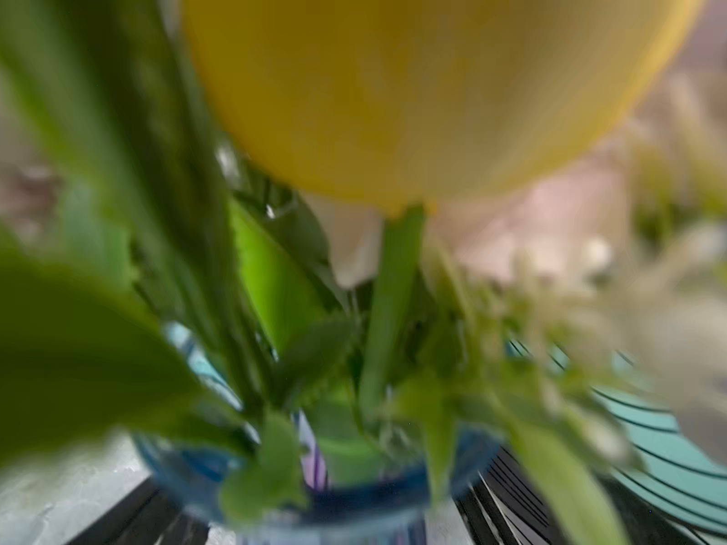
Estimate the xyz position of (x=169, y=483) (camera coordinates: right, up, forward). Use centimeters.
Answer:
(-4.6, -4.7, 7.5)

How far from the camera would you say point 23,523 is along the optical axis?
0.238m

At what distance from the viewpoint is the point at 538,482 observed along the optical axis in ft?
0.247

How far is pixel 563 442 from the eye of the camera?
7.7 cm

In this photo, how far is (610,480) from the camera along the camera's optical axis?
74 mm

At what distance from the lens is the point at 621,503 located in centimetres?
6.5

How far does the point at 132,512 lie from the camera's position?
0.065 m

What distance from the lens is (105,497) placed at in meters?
0.257

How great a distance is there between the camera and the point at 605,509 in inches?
2.55
